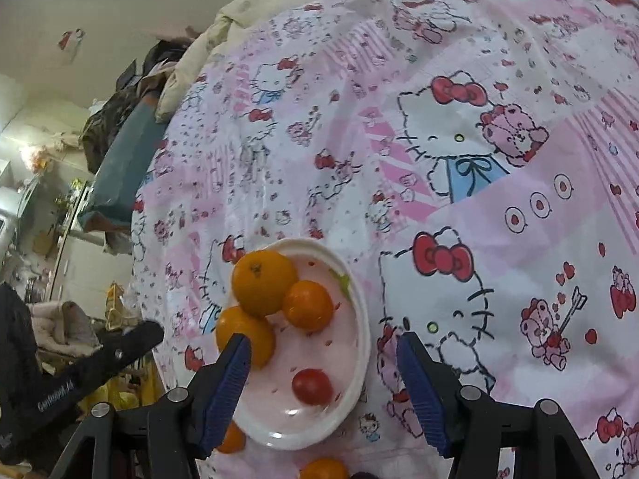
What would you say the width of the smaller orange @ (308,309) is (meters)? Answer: about 0.043 m
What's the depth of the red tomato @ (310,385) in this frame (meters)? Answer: about 0.211 m
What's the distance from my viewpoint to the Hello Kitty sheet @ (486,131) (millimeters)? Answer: about 181 mm
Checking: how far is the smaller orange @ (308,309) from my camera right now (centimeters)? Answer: about 22.8 cm
